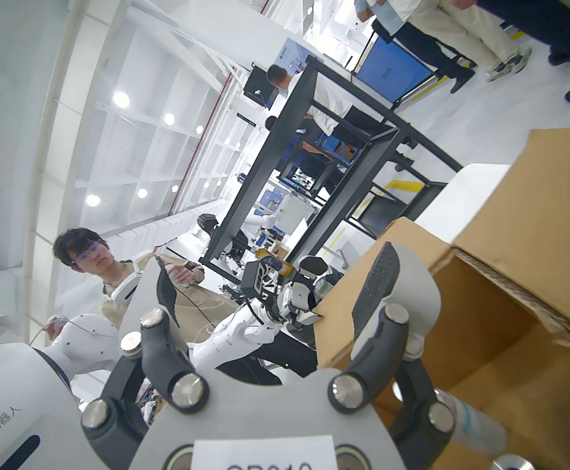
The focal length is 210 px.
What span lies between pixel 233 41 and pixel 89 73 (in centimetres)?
246.3

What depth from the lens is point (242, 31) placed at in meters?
3.082

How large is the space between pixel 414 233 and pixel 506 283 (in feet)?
0.396

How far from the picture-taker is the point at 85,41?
312.5 centimetres

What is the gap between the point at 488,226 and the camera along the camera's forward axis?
0.579ft

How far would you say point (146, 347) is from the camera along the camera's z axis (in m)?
0.071

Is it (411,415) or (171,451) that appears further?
(411,415)

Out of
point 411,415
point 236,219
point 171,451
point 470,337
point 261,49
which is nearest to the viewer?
point 171,451

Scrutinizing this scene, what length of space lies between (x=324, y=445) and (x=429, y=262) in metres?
0.225

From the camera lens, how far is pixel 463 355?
242mm

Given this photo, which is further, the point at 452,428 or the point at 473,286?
the point at 473,286

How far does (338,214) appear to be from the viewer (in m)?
0.712

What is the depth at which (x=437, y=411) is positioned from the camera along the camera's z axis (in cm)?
6.5

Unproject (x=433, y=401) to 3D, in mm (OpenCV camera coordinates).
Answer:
(52, 54, 68)

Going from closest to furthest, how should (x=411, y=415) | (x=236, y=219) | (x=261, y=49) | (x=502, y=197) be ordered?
(x=411, y=415) < (x=502, y=197) < (x=236, y=219) < (x=261, y=49)

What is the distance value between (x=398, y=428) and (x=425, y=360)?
0.249 metres

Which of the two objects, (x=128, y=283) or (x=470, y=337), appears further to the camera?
(x=128, y=283)

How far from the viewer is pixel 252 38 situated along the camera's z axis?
3094 millimetres

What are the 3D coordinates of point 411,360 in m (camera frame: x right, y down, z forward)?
(0.051, 0.046, 0.079)

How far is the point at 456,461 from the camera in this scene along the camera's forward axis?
218mm

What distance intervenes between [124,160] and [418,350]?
611.4 centimetres

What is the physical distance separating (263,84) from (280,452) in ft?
13.827

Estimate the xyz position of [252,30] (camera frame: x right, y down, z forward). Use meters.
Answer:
(-0.367, -3.151, 3.049)
